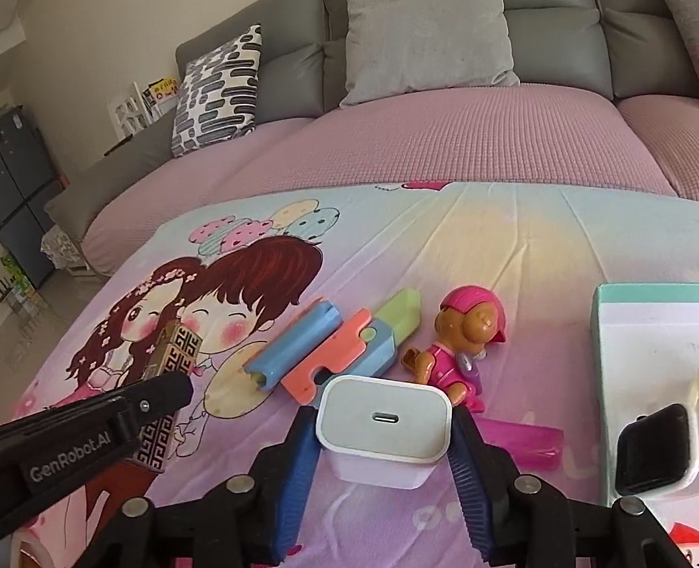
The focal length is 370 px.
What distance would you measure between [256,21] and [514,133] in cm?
103.9

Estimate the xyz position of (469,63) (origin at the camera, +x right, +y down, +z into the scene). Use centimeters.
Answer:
(23.7, -46.8, 63.3)

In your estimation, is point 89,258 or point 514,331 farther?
point 89,258

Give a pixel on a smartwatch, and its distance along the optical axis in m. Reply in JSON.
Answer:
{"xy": [663, 453], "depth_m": 0.081}

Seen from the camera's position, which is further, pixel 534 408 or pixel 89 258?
pixel 89 258

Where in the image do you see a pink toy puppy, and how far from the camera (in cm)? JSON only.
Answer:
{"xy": [462, 352], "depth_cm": 17.2}

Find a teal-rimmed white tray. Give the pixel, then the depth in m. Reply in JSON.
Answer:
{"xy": [669, 328], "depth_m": 0.151}

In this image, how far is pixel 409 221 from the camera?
319 mm

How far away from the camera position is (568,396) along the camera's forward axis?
157 mm

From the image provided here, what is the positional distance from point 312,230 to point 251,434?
8.32 inches

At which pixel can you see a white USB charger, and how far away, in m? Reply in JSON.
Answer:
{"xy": [382, 426], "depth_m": 0.106}

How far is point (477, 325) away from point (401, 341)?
0.06m

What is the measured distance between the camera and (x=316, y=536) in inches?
5.72

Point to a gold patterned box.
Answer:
[177, 352]

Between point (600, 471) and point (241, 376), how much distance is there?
23.2 cm

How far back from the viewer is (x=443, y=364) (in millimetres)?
177

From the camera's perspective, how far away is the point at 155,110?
1.53m

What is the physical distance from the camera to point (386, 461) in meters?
0.10

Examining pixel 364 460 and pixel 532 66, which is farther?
pixel 532 66

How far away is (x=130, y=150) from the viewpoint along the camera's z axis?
4.043ft

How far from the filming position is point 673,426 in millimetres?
82

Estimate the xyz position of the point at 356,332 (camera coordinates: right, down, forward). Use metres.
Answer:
(0.004, 0.029, 0.217)
